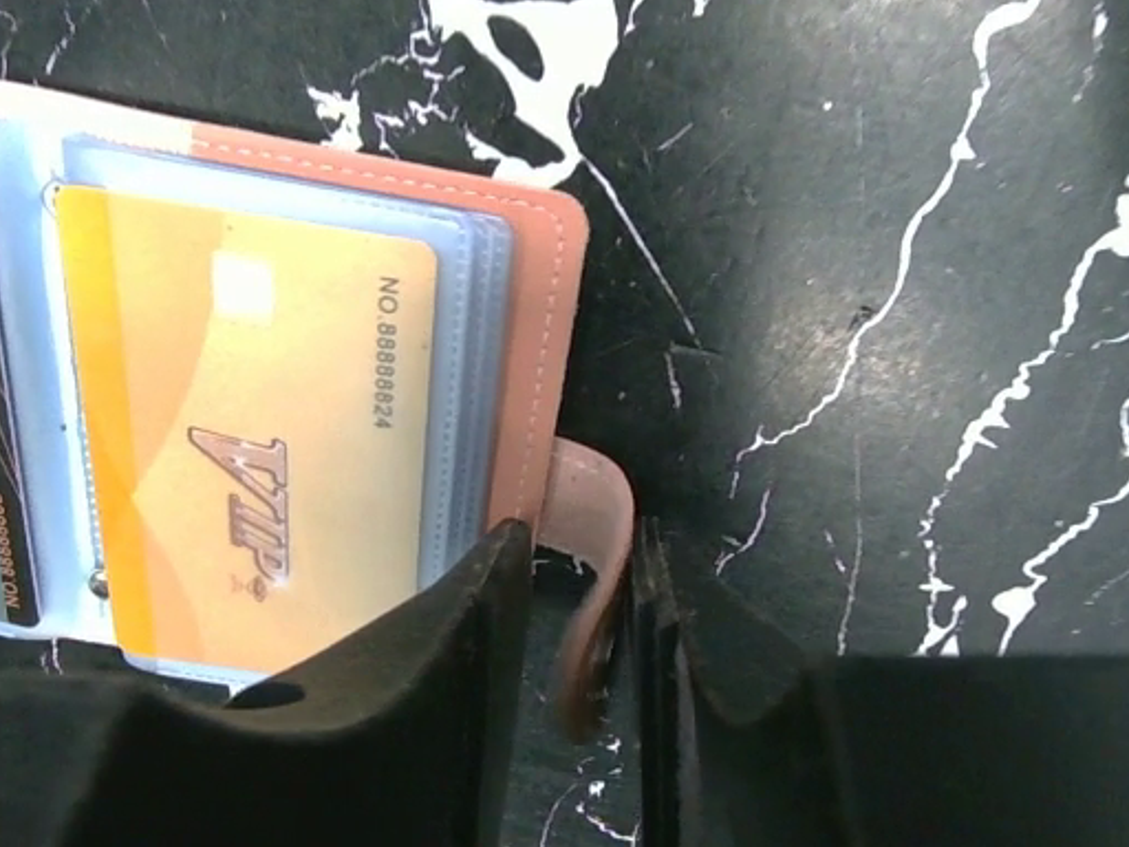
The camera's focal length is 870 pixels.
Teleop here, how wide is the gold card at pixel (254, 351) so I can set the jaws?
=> 5.4 centimetres
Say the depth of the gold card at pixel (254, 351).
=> 13.0 centimetres
